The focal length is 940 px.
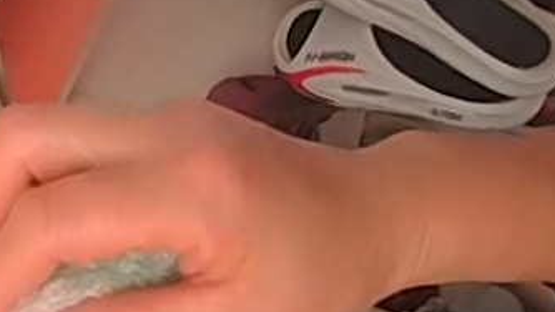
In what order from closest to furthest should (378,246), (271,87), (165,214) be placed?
(165,214)
(378,246)
(271,87)

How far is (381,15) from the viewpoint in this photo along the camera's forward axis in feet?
2.576

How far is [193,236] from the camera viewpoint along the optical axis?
0.794ft

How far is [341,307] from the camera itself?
27.1 cm

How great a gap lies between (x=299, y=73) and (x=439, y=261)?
56.9 centimetres

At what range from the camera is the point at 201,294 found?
0.255m

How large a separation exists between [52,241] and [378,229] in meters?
0.093

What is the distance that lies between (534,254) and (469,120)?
49.5 cm

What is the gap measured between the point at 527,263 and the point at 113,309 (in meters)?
0.131

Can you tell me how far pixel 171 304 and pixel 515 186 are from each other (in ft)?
0.377

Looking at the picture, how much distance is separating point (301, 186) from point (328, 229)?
0.015 metres

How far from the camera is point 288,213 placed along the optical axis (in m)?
0.254

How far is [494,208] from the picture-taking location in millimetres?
291

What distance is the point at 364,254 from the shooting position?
271mm

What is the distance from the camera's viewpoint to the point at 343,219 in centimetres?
26.6

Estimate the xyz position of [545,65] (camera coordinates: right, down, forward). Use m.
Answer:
(0.219, -0.074, 0.752)

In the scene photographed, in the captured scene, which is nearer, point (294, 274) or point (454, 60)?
point (294, 274)

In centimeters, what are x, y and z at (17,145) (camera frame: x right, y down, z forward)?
(-6.7, -0.3, 24.6)

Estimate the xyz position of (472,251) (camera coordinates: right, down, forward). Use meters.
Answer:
(0.060, 0.029, 0.290)

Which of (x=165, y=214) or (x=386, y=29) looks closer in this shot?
(x=165, y=214)

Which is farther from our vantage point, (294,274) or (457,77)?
(457,77)

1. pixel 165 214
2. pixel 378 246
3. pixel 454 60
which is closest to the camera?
pixel 165 214

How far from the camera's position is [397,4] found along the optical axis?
0.767 metres
